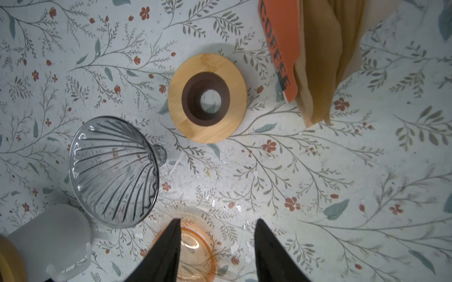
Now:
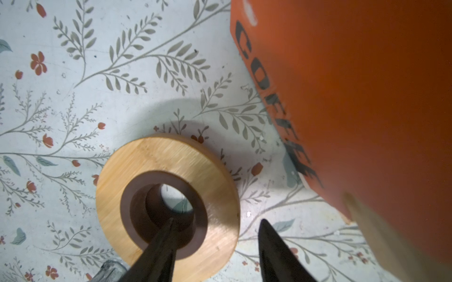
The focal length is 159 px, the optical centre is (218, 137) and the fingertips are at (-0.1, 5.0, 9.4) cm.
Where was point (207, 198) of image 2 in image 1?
[231, 89]
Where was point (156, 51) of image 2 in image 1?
[215, 14]
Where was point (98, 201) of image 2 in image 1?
[170, 88]
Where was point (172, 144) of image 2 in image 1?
[219, 58]
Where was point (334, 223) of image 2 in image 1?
[299, 127]
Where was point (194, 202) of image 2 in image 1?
[224, 92]
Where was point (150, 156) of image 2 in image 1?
[206, 63]
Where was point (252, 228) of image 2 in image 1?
[251, 127]
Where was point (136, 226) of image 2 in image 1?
[188, 106]
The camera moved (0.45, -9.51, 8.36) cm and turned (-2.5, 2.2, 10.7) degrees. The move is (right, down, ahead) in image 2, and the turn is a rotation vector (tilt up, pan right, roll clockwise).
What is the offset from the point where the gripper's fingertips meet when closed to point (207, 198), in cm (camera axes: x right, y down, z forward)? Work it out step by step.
Match in image 1: (231, 89)
Lens distortion: small, but non-square pixels can throw off triangulation
Estimated depth: about 9.7 cm
Right of the camera: about -0.7 cm
Down from the camera: about 3.5 cm
From the fingertips = (right, down, depth) - fingertips = (-0.7, 3.5, 9.7) - (-0.1, 5.0, 9.4) = (-0.6, -1.5, 0.3) cm
Between the fingers? maybe
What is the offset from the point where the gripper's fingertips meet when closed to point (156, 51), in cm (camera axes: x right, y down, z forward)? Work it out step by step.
Match in image 1: (215, 14)
Lens distortion: small, but non-square pixels can throw off triangulation
Estimated depth: about 11.1 cm
Right of the camera: about -4.3 cm
Down from the camera: about -5.7 cm
From the fingertips = (right, down, depth) - fingertips = (-4.3, -5.7, 11.1) - (-0.1, 5.0, 9.4) = (-4.2, -10.7, 1.7) cm
Between the fingers? no
